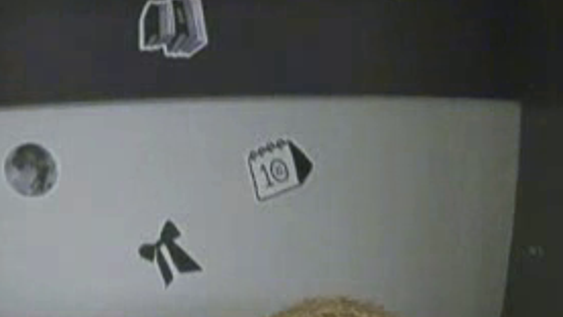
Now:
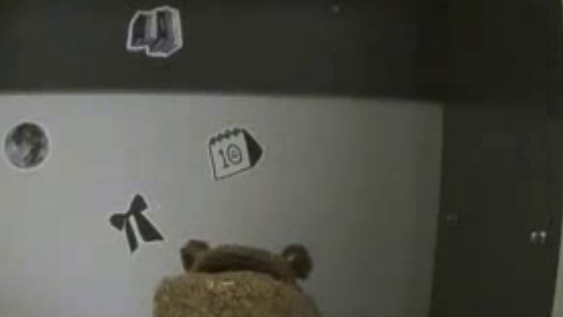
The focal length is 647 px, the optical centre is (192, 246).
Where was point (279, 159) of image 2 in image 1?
[332, 174]
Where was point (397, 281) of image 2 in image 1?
[466, 305]
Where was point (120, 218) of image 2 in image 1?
[150, 248]
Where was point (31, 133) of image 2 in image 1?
[34, 154]
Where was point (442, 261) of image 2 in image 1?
[517, 289]
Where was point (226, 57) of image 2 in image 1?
[261, 54]
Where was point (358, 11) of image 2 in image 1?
out of view
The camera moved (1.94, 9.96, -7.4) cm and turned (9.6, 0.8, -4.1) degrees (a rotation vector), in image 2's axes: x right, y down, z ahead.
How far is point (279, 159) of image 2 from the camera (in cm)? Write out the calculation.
Same point in image 1: (332, 174)
Lens distortion: too large to triangulate
Depth ≈ 48.9 cm
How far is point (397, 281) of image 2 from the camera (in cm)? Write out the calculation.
Same point in image 1: (466, 305)
Lens distortion: too large to triangulate
Depth ≈ 48.6 cm
